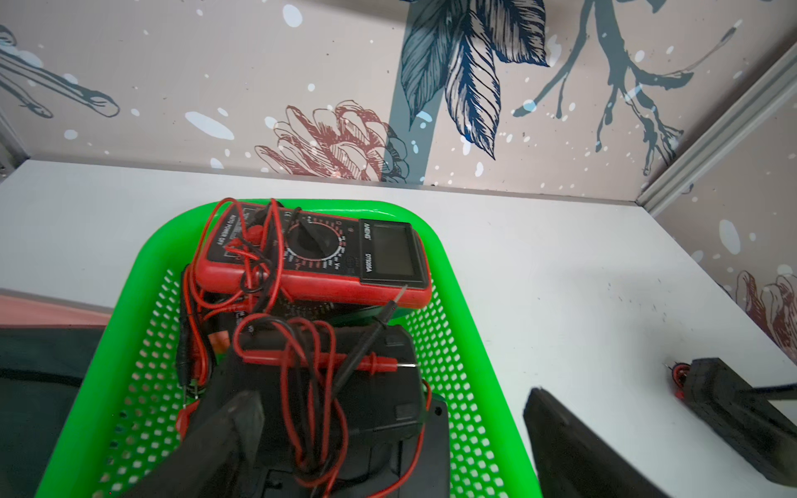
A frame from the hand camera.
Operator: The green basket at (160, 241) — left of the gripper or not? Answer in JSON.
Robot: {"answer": true}
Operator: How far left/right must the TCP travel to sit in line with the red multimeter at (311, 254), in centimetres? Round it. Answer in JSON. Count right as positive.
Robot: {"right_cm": -7}
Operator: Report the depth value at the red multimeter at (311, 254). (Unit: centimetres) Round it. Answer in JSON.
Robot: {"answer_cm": 23}
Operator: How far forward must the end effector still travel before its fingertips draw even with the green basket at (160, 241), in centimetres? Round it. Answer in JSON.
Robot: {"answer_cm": 15}
